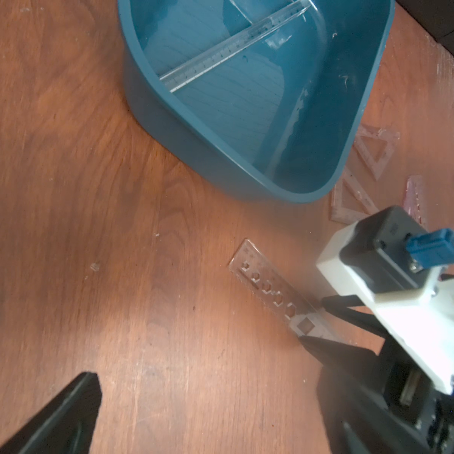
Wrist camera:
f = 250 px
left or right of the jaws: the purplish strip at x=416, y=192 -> right
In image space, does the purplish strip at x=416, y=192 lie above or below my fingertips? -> above
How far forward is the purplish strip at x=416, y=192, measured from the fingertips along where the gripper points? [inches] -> 10 inches
